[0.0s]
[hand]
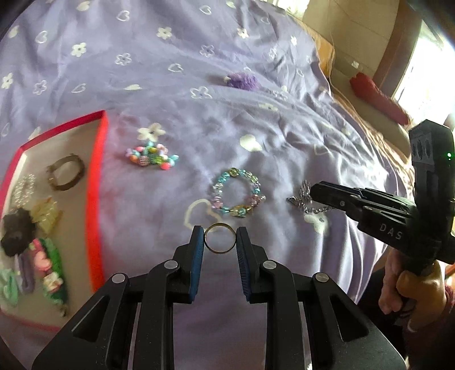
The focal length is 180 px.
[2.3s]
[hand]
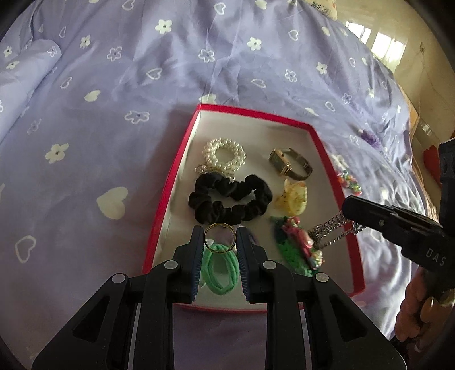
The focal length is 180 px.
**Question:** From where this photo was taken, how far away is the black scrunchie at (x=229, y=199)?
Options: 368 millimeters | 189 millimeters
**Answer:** 189 millimeters

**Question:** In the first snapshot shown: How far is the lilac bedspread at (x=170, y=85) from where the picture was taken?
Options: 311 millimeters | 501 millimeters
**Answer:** 311 millimeters

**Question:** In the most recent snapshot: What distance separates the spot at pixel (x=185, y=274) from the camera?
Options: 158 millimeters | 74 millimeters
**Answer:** 74 millimeters

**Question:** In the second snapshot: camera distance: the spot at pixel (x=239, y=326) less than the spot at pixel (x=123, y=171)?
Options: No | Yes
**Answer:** Yes

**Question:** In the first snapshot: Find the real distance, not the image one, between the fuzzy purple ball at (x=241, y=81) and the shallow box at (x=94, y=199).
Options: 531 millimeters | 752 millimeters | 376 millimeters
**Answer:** 376 millimeters

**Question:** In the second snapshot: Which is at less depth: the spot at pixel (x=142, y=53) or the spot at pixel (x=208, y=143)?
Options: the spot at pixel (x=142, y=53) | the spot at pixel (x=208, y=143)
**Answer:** the spot at pixel (x=208, y=143)

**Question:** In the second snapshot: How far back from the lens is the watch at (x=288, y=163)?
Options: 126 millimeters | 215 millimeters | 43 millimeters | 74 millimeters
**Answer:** 215 millimeters

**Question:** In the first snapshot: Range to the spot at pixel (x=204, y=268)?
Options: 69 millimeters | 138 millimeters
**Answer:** 138 millimeters

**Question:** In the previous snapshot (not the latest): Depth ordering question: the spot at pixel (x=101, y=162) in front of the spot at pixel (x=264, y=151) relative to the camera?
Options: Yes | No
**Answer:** Yes

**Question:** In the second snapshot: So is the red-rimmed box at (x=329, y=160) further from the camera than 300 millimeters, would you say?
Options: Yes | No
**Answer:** No

